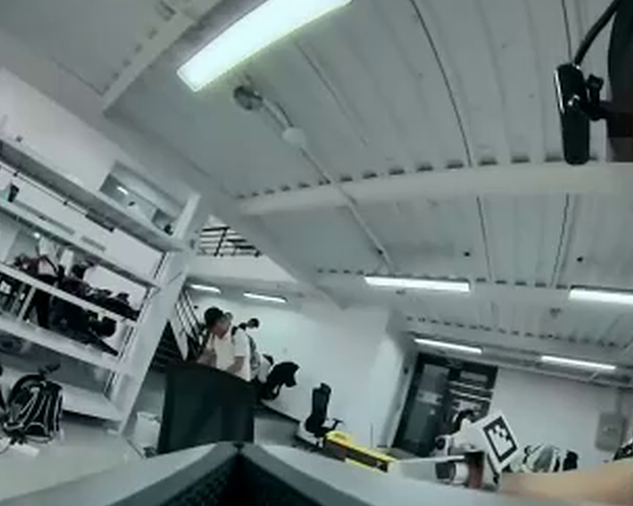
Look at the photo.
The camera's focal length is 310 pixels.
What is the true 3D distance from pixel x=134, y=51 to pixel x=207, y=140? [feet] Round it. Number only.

4

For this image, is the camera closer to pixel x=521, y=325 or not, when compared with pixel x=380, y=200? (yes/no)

no

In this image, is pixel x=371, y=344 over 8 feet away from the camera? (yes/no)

yes

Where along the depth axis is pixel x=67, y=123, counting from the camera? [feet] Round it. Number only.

21

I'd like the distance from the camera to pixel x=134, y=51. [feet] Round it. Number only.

6

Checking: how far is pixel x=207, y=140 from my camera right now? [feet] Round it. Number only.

10

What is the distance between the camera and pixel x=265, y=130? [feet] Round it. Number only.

9

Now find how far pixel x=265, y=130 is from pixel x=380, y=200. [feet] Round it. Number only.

4

